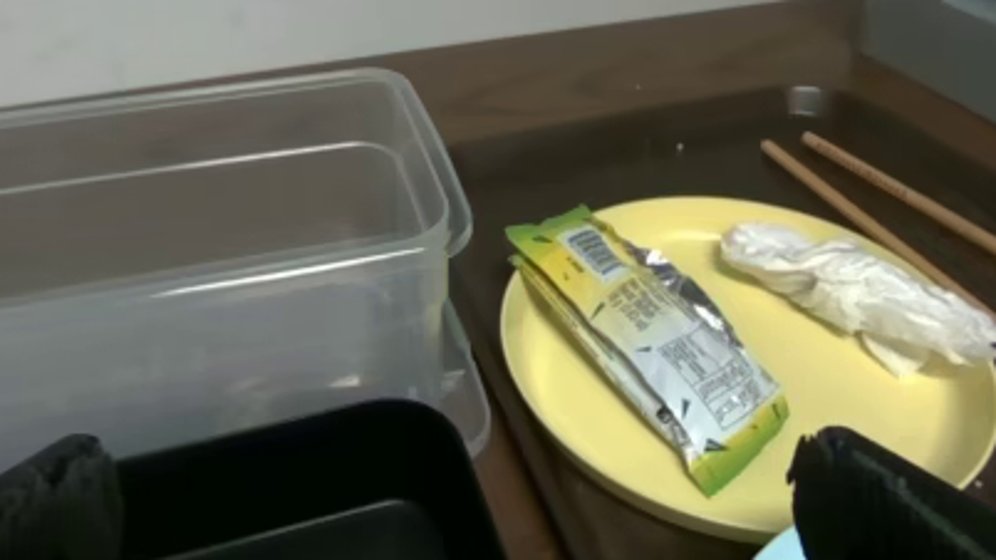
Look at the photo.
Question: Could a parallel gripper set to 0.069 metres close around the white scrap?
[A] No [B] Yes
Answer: [B]

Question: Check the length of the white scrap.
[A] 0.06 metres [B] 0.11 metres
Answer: [B]

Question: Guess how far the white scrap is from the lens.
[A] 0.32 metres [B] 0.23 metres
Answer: [A]

